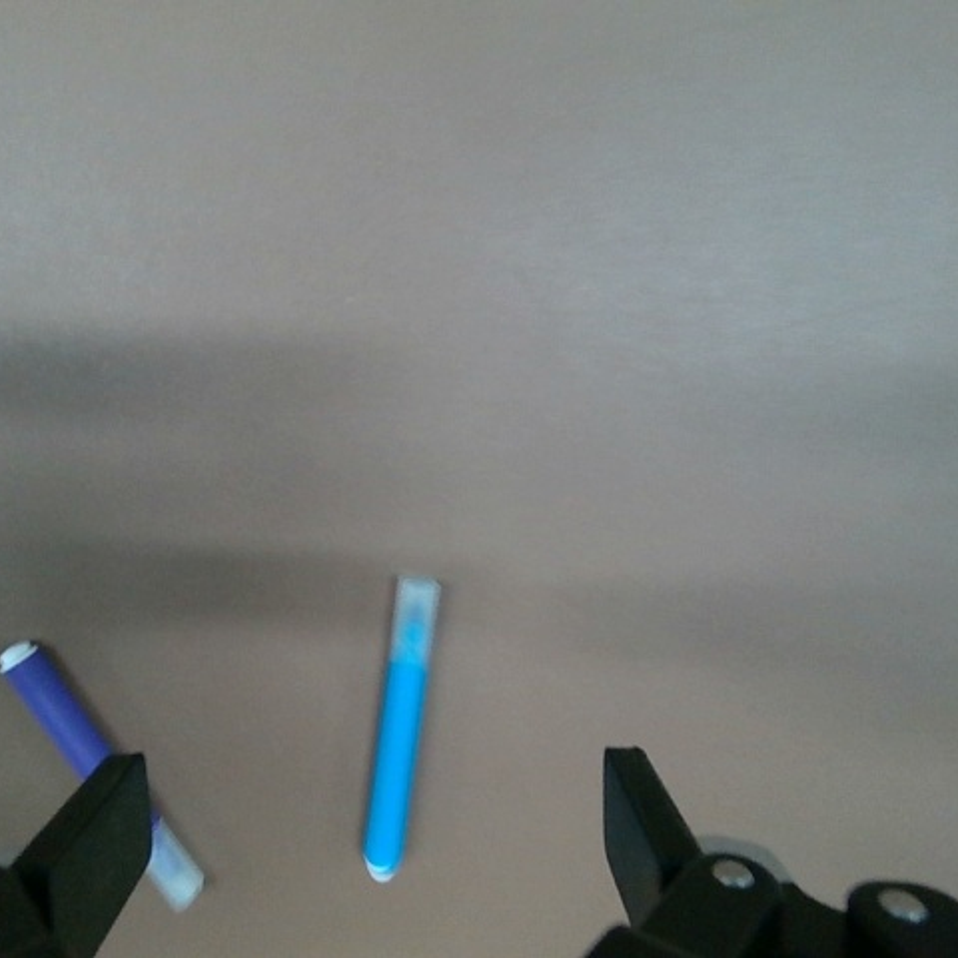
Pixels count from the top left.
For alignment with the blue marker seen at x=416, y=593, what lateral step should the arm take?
8 mm right.
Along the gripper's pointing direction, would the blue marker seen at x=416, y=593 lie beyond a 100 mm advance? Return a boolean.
True
